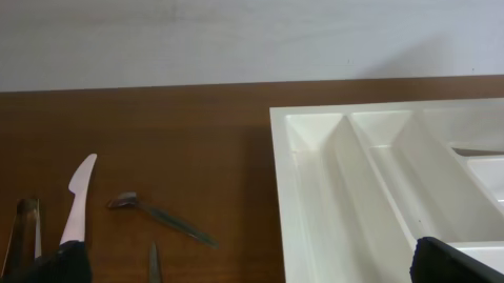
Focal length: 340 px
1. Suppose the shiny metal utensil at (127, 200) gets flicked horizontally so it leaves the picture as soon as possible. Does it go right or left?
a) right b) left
b
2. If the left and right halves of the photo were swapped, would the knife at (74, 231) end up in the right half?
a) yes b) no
a
